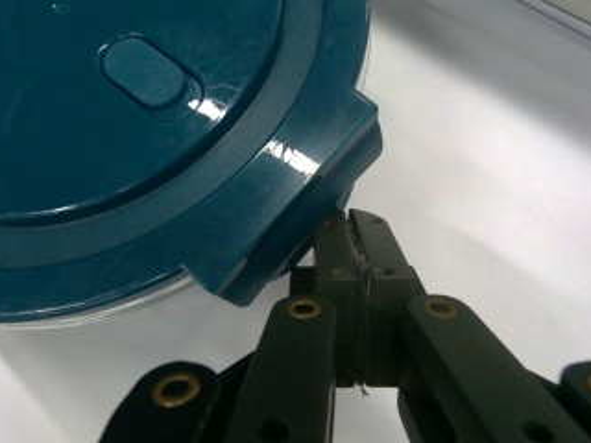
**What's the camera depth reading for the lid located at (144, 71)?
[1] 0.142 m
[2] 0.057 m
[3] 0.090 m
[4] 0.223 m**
3

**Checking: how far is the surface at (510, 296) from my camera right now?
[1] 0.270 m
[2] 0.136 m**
2

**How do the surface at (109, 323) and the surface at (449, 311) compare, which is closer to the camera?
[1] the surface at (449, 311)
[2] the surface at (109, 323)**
1

